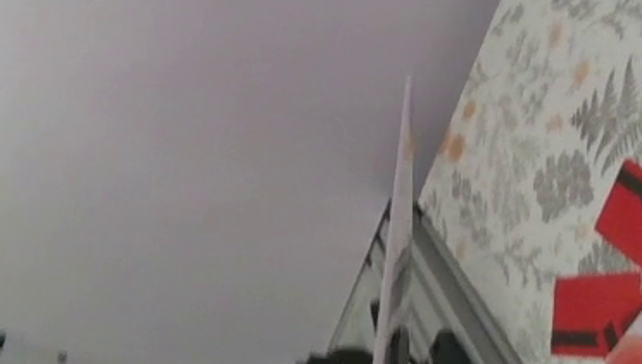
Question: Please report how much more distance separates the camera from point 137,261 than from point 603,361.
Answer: Estimated 34.9 centimetres.

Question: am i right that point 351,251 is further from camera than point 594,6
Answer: yes

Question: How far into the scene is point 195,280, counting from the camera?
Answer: It's about 82.2 centimetres away.

